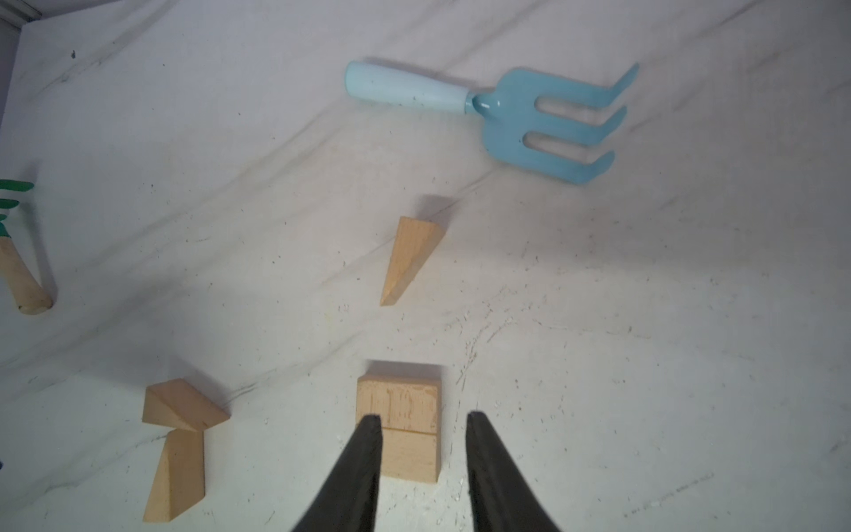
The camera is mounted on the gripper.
depth from camera for the tan rectangular block at x=403, y=400 8.3 inches
depth from camera for the light-blue toy rake at x=509, y=111 8.9 inches
distance the light-blue toy rake at x=509, y=111 and the tan rectangular block at x=403, y=400 8.4 inches
Longest visible extent of the tan rectangular block at x=403, y=400? 2.5 inches
